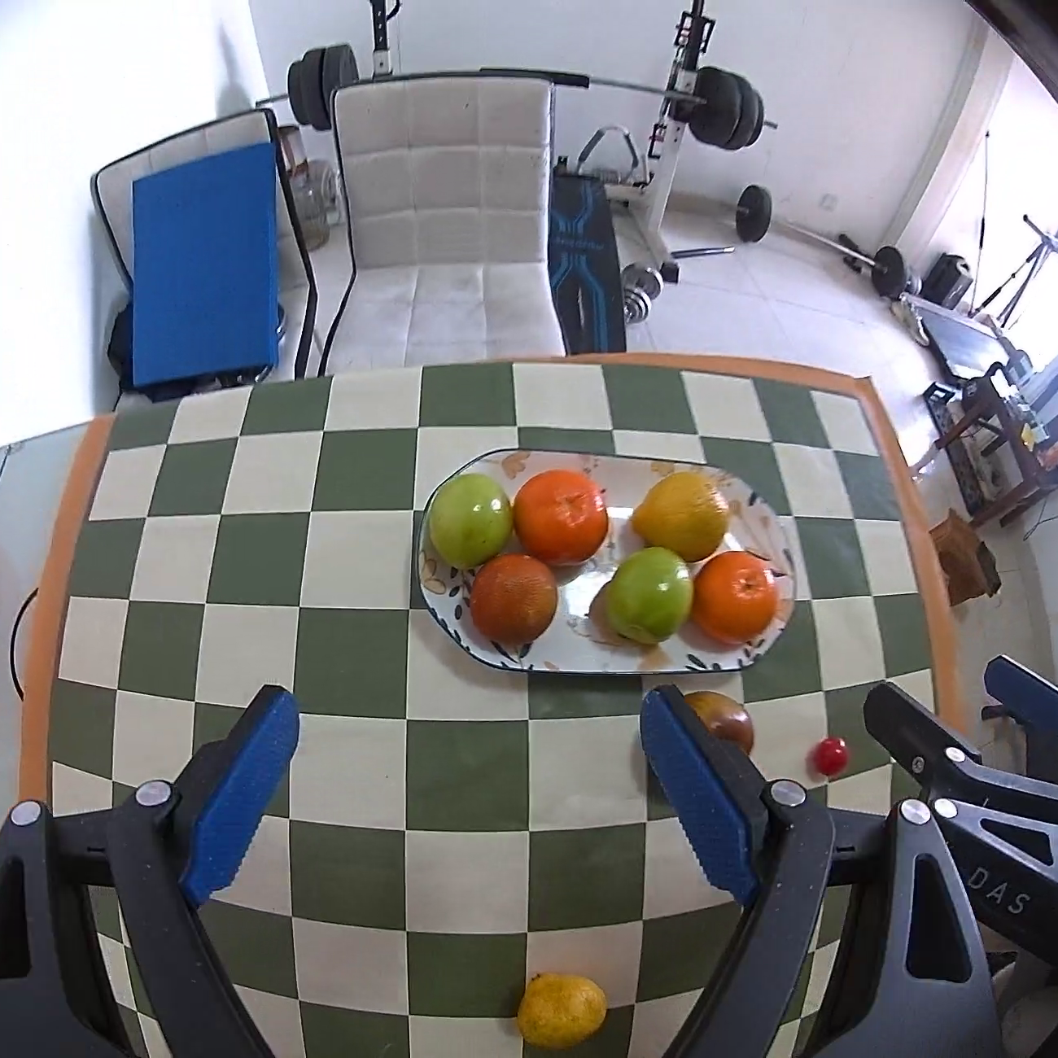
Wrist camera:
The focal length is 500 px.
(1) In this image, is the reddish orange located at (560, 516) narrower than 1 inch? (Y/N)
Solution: N
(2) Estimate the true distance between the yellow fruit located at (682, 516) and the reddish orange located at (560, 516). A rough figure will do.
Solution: 3 inches
